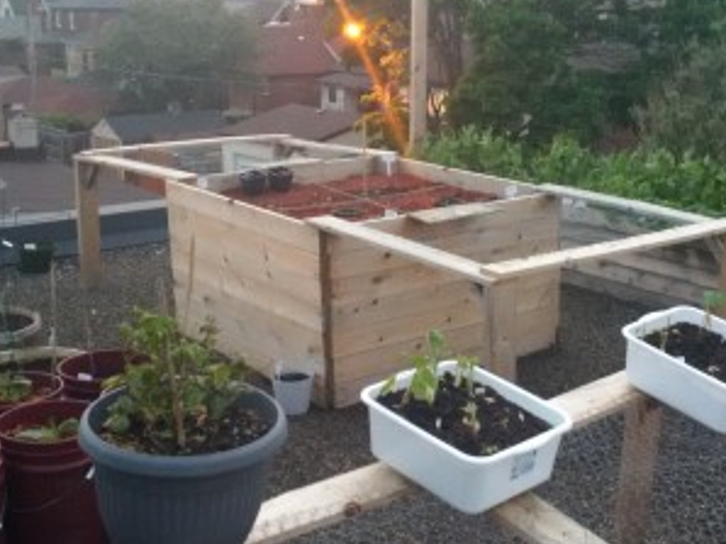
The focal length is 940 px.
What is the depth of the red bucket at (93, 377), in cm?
378.9
